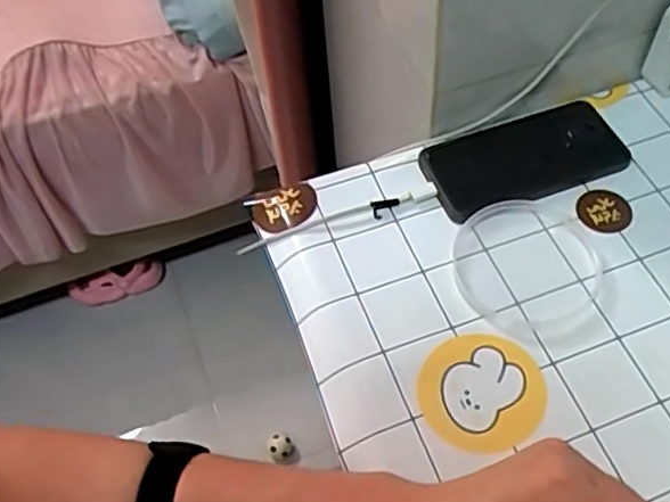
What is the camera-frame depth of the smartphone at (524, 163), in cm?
54.1
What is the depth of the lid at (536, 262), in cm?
49.0
